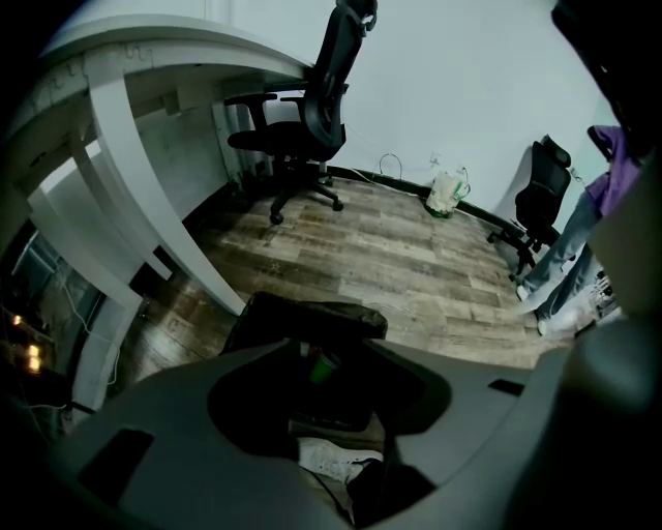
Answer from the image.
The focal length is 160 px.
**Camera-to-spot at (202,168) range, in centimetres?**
71.3

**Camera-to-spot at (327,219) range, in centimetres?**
91.6

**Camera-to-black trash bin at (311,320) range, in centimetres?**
30.0

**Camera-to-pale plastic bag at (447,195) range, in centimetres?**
92.3

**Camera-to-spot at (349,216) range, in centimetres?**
95.2

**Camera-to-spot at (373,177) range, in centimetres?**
124.1

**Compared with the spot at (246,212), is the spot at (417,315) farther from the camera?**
no

